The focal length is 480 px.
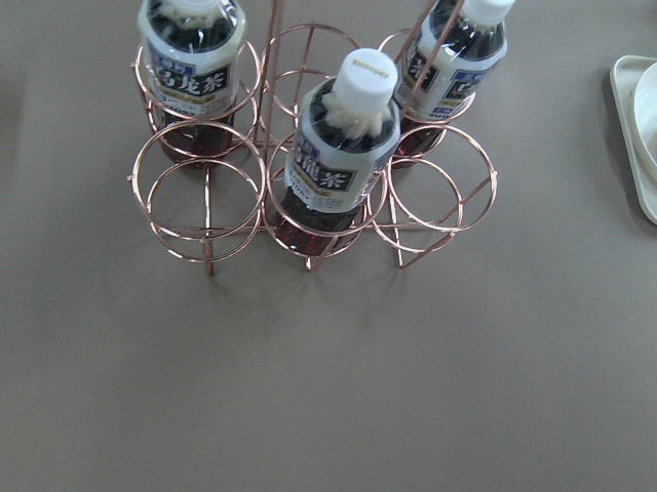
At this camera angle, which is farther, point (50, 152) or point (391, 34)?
point (391, 34)

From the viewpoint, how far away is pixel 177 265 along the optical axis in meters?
0.42

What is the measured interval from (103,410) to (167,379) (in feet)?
0.17

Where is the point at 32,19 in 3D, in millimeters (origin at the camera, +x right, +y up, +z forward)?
(-288, 222, 460)

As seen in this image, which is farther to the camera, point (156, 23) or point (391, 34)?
point (391, 34)

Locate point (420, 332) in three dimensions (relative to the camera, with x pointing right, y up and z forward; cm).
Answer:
(8.4, -7.7, 43.9)

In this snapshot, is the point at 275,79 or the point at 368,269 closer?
the point at 368,269

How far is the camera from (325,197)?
310 millimetres

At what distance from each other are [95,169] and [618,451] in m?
0.54

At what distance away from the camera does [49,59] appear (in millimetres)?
451

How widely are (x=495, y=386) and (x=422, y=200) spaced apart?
190 millimetres

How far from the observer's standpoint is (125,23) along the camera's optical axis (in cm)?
47.8

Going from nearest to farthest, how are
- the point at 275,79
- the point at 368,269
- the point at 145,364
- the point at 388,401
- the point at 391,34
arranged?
1. the point at 145,364
2. the point at 388,401
3. the point at 368,269
4. the point at 275,79
5. the point at 391,34

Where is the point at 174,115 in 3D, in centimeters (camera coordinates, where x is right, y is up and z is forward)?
(-11.0, 9.5, 33.9)

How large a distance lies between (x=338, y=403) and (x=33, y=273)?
0.28m

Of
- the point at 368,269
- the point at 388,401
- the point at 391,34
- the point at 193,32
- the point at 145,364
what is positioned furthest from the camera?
the point at 391,34

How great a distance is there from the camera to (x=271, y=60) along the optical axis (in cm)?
49.4

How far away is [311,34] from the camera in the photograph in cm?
50.8

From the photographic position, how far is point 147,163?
43.8cm

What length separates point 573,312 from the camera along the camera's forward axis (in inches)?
18.71

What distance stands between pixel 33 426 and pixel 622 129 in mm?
654

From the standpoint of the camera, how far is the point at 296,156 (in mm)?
295

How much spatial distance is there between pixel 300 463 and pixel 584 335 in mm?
300
